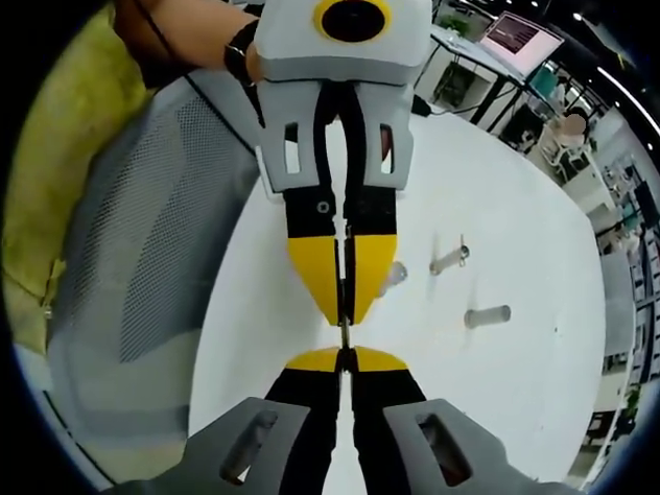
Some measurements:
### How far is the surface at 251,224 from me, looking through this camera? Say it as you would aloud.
Twenty-five centimetres.

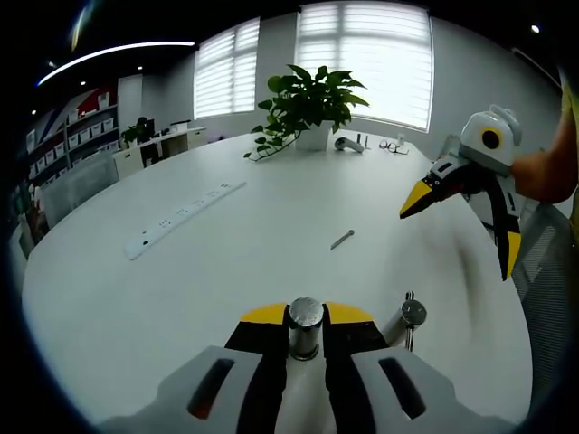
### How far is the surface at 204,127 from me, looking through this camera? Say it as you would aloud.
Two hundred fifty-four centimetres.

